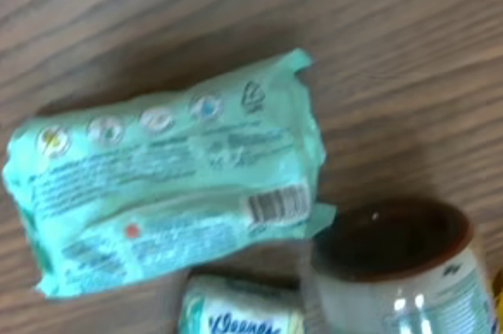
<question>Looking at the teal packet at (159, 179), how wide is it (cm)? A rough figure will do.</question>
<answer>7 cm.</answer>
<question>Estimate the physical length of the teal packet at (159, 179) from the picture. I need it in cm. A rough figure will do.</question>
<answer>12 cm.</answer>
